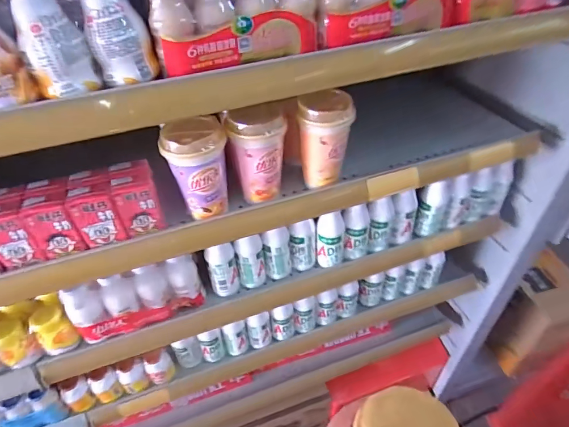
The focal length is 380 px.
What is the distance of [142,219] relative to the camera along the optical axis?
1.653 feet

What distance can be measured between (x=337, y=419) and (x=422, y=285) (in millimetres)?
635

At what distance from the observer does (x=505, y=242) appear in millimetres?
849

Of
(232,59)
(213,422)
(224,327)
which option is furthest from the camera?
(213,422)

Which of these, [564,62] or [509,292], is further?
[509,292]

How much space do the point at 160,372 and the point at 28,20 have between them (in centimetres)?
63.4

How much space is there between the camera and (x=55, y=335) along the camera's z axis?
1.923ft

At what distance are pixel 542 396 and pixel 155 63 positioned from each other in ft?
5.179

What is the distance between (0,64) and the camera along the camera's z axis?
1.130 ft

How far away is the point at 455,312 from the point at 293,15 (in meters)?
0.955

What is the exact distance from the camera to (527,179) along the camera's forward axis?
0.745 m

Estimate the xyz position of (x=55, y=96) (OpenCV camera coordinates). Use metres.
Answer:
(-0.222, -0.114, 0.370)

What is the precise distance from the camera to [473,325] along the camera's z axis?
1.047 meters

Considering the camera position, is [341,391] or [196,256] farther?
[341,391]

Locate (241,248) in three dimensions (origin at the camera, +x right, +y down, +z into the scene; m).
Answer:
(-0.072, 0.059, 0.635)

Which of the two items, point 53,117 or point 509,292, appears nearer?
point 53,117

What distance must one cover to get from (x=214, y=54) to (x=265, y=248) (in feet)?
1.131

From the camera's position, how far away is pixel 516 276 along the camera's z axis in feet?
2.882

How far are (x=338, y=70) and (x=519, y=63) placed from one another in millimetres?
484

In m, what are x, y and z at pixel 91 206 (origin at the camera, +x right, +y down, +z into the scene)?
(-0.235, -0.009, 0.464)

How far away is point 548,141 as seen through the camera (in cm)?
66.5

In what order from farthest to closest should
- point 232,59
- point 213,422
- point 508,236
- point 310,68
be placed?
1. point 213,422
2. point 508,236
3. point 310,68
4. point 232,59

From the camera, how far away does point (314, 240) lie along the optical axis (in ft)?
2.258
